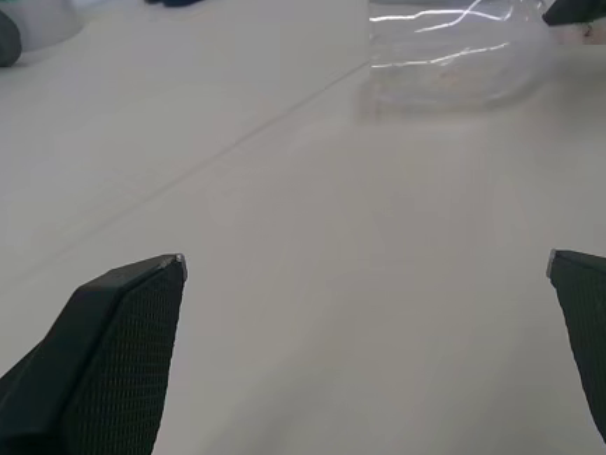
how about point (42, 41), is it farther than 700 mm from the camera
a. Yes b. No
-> b. No
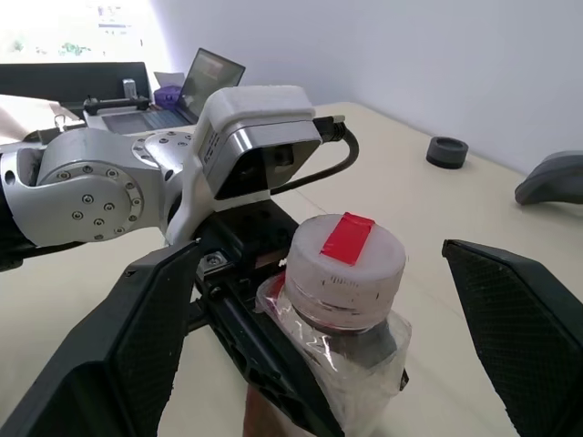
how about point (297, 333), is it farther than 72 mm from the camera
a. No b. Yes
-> b. Yes
